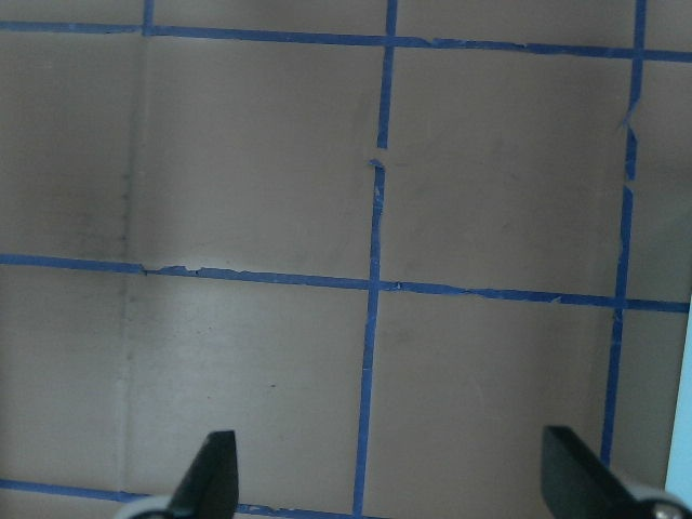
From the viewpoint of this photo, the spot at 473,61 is 19.0 inches away.
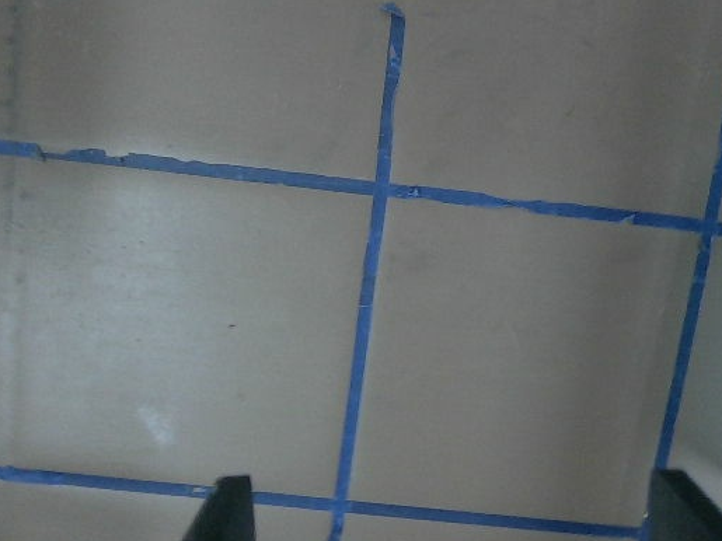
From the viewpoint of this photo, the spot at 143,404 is 19.3 inches away.
